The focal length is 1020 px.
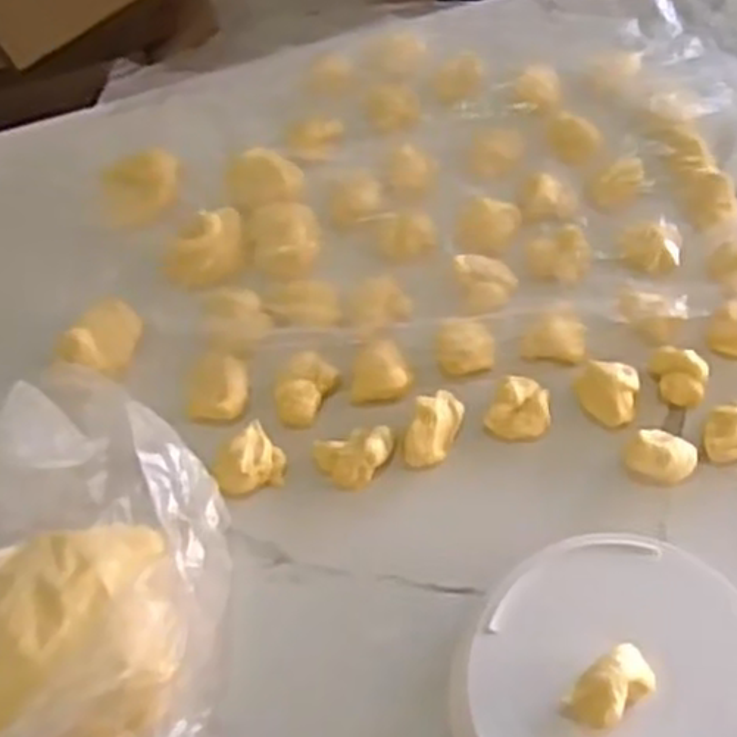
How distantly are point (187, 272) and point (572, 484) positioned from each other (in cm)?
23.6

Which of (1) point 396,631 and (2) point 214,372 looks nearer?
(1) point 396,631

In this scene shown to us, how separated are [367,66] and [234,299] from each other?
18.0 centimetres

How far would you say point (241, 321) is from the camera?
21.81 inches

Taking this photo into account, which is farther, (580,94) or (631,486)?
(580,94)

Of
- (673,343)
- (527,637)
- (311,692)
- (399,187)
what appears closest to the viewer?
(527,637)

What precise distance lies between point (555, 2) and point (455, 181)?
18.0 centimetres

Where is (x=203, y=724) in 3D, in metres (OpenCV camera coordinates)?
(-0.071, 0.156, 0.457)

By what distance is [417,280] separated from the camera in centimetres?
55.5

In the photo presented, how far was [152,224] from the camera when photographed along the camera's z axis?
1.918 feet

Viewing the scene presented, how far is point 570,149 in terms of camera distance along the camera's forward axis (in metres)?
0.597

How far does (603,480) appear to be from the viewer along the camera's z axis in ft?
1.633

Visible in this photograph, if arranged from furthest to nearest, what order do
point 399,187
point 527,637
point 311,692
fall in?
1. point 399,187
2. point 311,692
3. point 527,637

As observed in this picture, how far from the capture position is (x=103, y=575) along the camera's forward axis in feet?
1.490

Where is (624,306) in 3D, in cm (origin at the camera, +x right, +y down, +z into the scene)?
(13.5, -3.3, 52.8)

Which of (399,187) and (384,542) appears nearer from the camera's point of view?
(384,542)

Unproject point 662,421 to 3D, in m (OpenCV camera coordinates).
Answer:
(0.152, 0.028, 0.516)

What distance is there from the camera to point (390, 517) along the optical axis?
50.4cm

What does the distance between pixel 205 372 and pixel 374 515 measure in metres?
0.115

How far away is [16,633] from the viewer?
0.436 metres

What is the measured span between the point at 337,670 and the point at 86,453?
15.1cm

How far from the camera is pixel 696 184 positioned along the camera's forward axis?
0.573 metres

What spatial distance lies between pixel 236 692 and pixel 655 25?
1.604 ft
